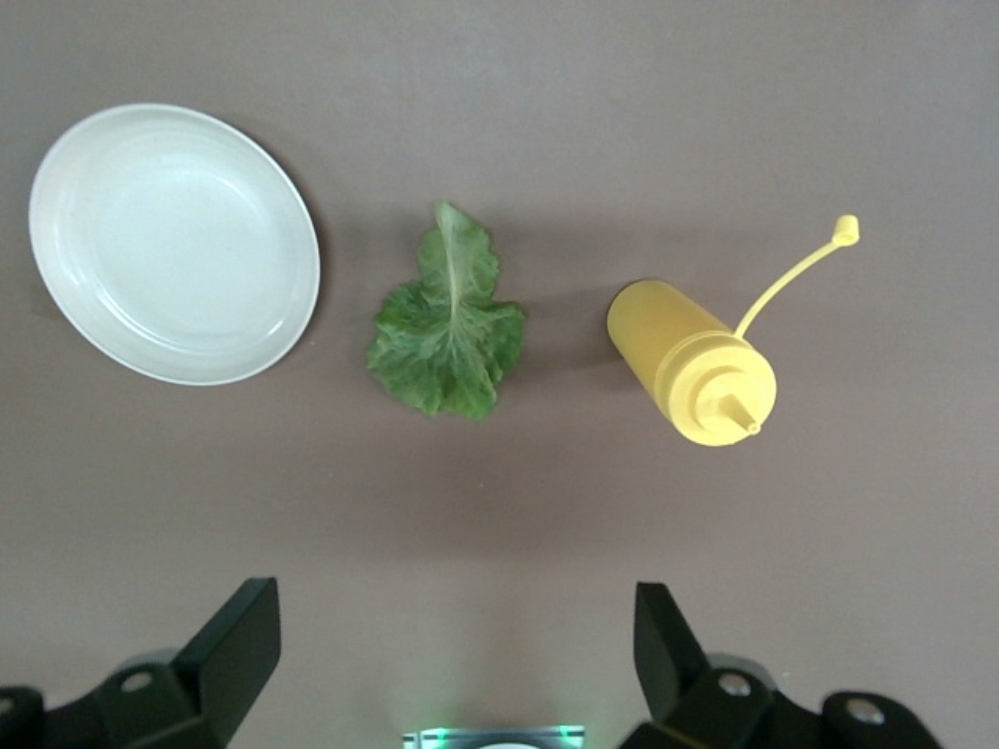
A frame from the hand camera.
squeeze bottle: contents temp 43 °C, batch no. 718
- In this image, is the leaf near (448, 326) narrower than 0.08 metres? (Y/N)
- N
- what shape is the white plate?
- It's round with a raised rim.
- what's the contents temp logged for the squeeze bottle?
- 43 °C
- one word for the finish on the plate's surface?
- Glossy
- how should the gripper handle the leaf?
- Pinch it gently, it tears easily.
